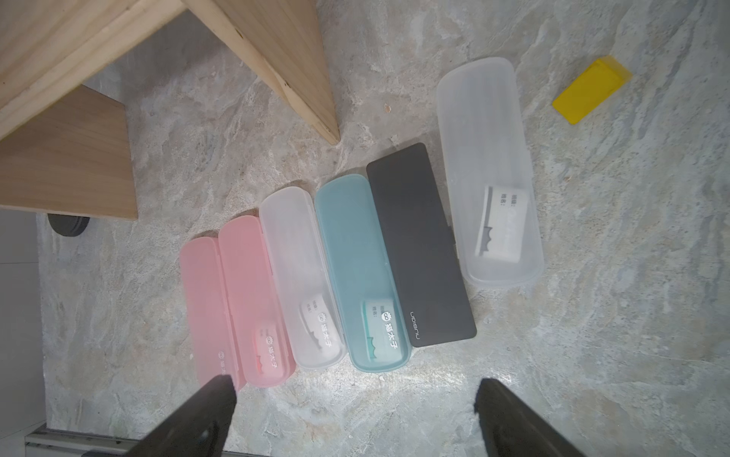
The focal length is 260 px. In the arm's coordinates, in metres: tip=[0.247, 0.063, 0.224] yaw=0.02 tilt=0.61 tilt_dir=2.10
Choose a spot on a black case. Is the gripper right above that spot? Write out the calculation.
Black case: pixel (416, 232)
Going straight down, the gripper lands at: (413, 303)
Offset right in the picture ≈ 0.005 m
Offset up in the picture ≈ 0.072 m
Picture right, in the arm's axes = (cos(yaw), sin(yaw)) = (cos(0.02), sin(0.02)) = (1.000, 0.020)
Picture up, in the arm's axes = (-sin(yaw), cos(yaw)) = (-0.020, 1.000)
Move = offset right × picture right + offset up × picture up = 0.005 × (1.000, 0.020) + 0.072 × (-0.020, 1.000) = (0.004, 0.072) m
Goal = tip + move = (0.247, 0.063) + (0.004, 0.072) = (0.251, 0.135) m
Length of the move = √(0.004² + 0.072²) = 0.072 m
Lined up (within 0.02 m)? 0.072 ≥ 0.02, so no
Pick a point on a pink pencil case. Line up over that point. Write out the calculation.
Pink pencil case: pixel (264, 349)
Going straight down, the gripper lands at: (413, 303)
Offset right in the picture ≈ -0.207 m
Offset up in the picture ≈ -0.074 m
Picture right, in the arm's axes = (cos(yaw), sin(yaw)) = (cos(0.02), sin(0.02)) = (1.000, 0.020)
Picture up, in the arm's axes = (-sin(yaw), cos(yaw)) = (-0.020, 1.000)
Move = offset right × picture right + offset up × picture up = -0.207 × (1.000, 0.020) + (-0.074) × (-0.020, 1.000) = (-0.206, -0.078) m
Goal = tip + move = (0.247, 0.063) + (-0.206, -0.078) = (0.041, -0.015) m
Length of the move = √((-0.206)² + (-0.078)²) = 0.220 m
Lined up before moving (within 0.02 m)? 0.220 ≥ 0.02, so no
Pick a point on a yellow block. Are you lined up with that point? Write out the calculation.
Yellow block: pixel (604, 77)
Going straight down, the gripper lands at: (413, 303)
Offset right in the picture ≈ 0.167 m
Offset up in the picture ≈ 0.194 m
Picture right, in the arm's axes = (cos(yaw), sin(yaw)) = (cos(0.02), sin(0.02)) = (1.000, 0.020)
Picture up, in the arm's axes = (-sin(yaw), cos(yaw)) = (-0.020, 1.000)
Move = offset right × picture right + offset up × picture up = 0.167 × (1.000, 0.020) + 0.194 × (-0.020, 1.000) = (0.163, 0.197) m
Goal = tip + move = (0.247, 0.063) + (0.163, 0.197) = (0.410, 0.260) m
Length of the move = √(0.163² + 0.197²) = 0.256 m
Lined up (within 0.02 m)? 0.256 ≥ 0.02, so no
